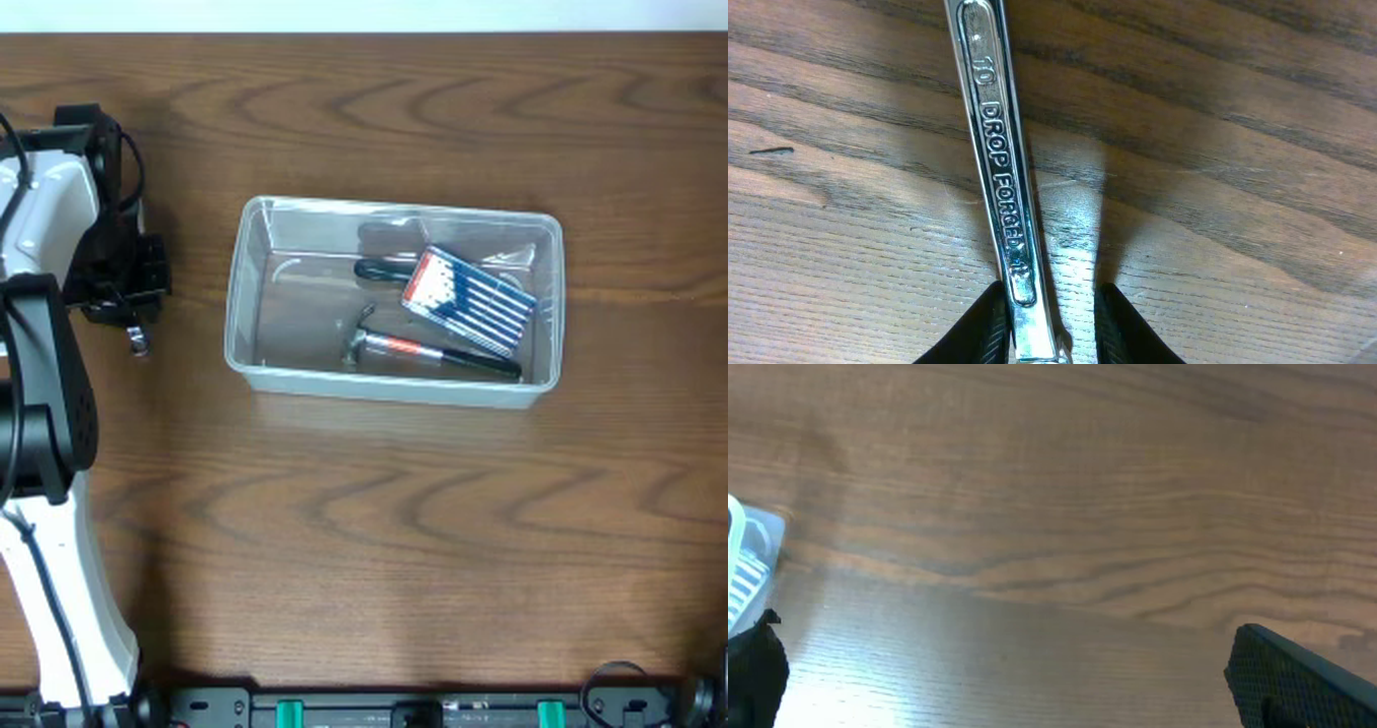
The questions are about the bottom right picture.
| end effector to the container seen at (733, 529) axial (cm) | 20.1 |
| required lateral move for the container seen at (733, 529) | left |
